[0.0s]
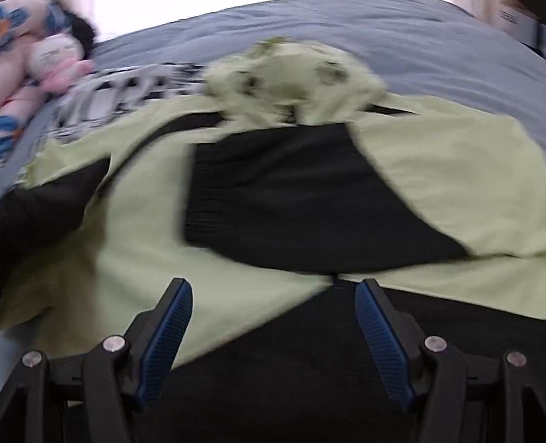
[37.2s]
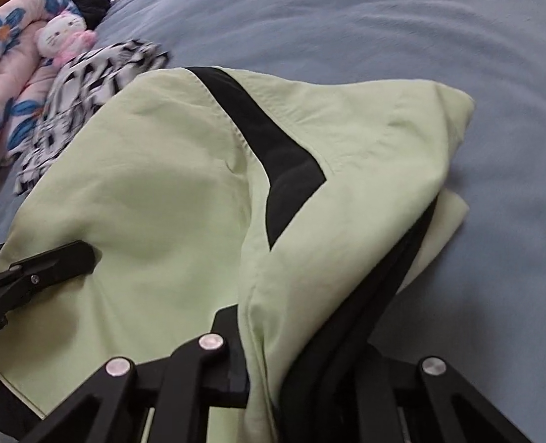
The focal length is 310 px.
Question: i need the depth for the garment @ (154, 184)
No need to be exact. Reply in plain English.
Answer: 167 millimeters, roughly.

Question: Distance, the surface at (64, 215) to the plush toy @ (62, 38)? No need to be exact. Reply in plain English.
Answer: ~854 millimeters

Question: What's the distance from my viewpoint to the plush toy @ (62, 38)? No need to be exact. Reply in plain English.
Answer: 616 millimeters, roughly.

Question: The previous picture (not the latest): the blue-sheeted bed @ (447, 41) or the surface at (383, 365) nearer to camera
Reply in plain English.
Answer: It's the surface at (383, 365).

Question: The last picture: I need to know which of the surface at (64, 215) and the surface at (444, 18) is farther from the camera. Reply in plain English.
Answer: That's the surface at (444, 18).

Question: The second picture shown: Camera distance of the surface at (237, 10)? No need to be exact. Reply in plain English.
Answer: Somewhere near 401 millimeters.

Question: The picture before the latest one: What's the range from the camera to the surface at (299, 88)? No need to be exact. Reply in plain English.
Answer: Maybe 377 millimeters.

